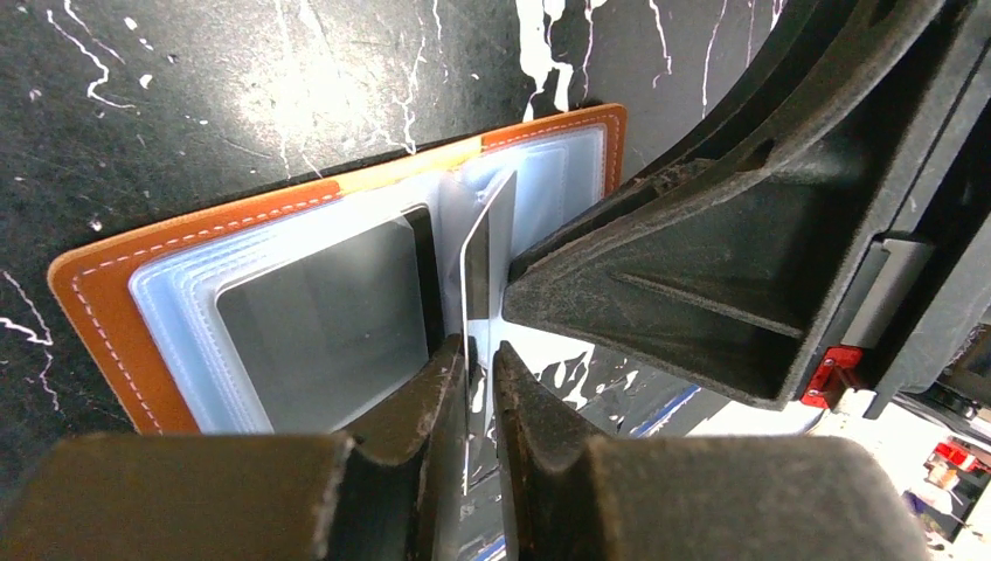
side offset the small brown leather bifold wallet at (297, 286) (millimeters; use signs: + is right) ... -45
